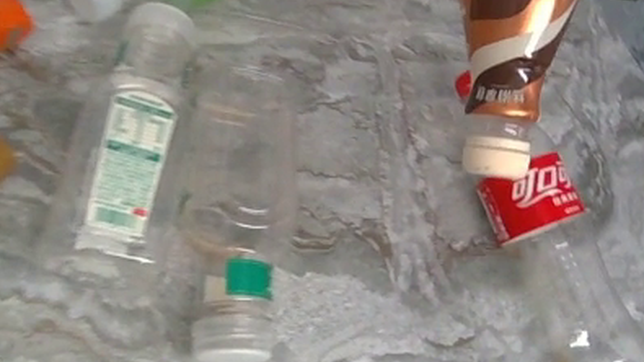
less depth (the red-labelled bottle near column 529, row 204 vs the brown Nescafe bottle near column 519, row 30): The brown Nescafe bottle
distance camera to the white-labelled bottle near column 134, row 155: 30.8 centimeters
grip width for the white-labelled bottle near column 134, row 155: 5.1 centimeters
